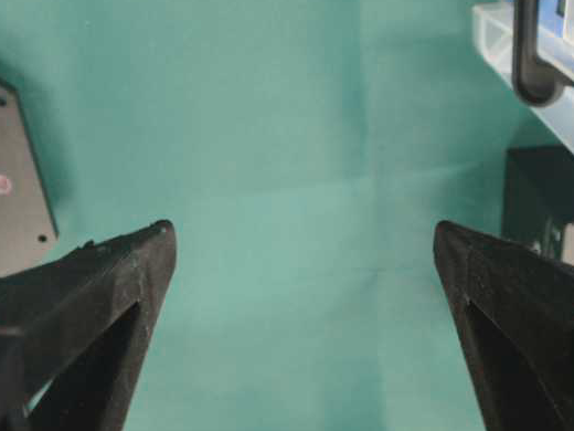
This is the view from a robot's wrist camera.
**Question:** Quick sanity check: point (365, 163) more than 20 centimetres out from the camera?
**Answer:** yes

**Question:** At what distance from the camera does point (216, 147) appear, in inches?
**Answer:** 15.3 inches

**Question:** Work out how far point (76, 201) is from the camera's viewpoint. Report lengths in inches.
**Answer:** 15.7 inches

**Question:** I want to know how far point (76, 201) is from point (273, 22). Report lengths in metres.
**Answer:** 0.149 metres

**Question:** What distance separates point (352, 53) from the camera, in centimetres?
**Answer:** 36.7 centimetres

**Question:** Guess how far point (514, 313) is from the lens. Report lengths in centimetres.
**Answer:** 11.6 centimetres

